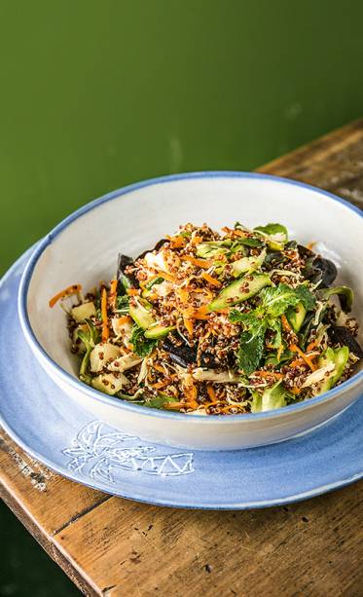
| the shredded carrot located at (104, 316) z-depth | 65 cm. |
